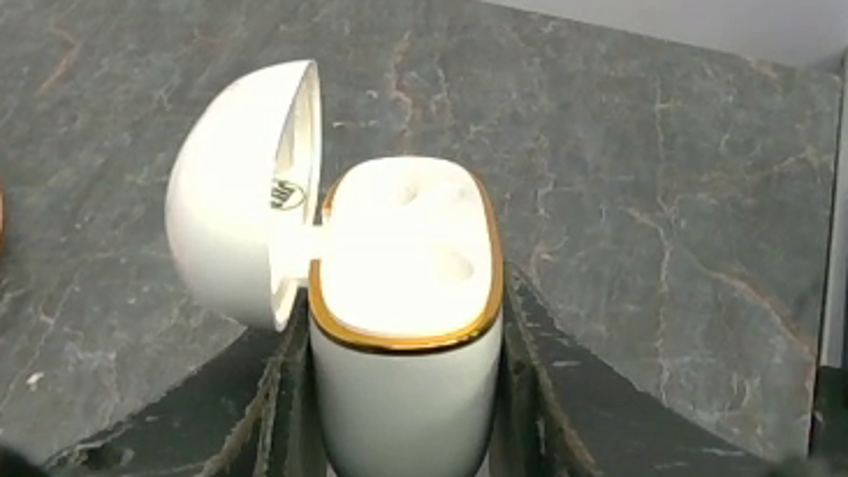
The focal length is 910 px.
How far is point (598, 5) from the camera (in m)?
0.797
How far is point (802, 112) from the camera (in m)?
0.664
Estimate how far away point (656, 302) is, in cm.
49.6
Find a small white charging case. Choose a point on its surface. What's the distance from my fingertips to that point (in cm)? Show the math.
Where the fingertips would meet: pixel (413, 286), depth ≈ 14.9 cm
Small white charging case: pixel (401, 260), depth ≈ 10.8 cm
Forward = object depth - fingertip depth = 10.8 - 14.9 = -4.1 cm
Right of the fingertips ≈ -0.1 cm
Down from the fingertips ≈ -0.8 cm
Distance = sqrt(forward^2 + right^2 + down^2) = sqrt((-4.1)^2 + (-0.1)^2 + (-0.8)^2) = 4.2 cm
